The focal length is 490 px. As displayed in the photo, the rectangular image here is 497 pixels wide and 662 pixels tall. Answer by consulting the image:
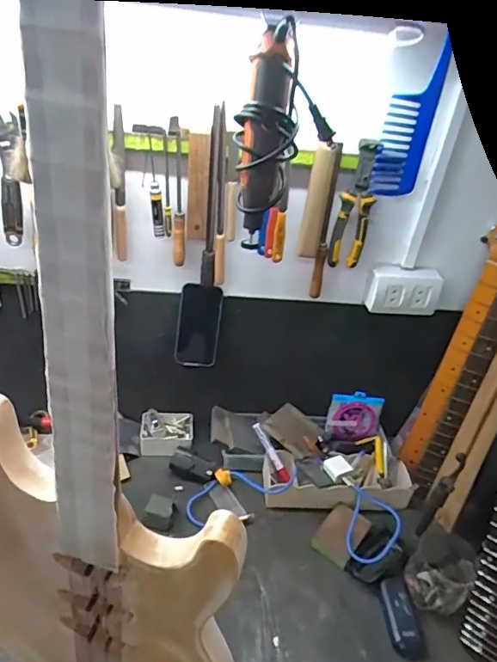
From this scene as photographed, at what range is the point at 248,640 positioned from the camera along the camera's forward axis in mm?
715

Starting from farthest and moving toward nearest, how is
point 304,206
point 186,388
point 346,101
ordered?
point 186,388, point 304,206, point 346,101

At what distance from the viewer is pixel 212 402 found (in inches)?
40.12

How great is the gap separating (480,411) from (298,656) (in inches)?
18.49

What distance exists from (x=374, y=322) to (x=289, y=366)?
0.632ft

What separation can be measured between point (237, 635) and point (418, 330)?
24.68 inches

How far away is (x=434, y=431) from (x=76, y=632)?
69.0 cm

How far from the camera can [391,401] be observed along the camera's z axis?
41.69 inches

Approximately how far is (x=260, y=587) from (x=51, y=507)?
0.467m

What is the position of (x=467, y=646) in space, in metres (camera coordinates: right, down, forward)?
(0.332, 0.477, 0.740)

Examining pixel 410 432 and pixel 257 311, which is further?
pixel 410 432

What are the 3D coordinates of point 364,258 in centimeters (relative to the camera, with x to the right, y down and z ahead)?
(20.4, -12.8, 86.0)

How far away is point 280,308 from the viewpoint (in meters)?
0.917

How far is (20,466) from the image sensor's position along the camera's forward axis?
445 millimetres

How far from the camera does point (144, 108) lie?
2.344ft

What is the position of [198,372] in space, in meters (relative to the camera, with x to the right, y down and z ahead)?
(-0.102, 0.085, 0.990)

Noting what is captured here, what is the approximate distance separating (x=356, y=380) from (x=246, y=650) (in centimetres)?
54.3

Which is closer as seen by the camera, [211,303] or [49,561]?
[49,561]

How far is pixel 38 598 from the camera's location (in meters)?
0.532

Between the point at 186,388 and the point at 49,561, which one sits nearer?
the point at 49,561

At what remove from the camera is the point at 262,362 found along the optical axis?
0.990 m

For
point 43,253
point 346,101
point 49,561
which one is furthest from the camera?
point 346,101

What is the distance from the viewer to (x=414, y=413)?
1035mm
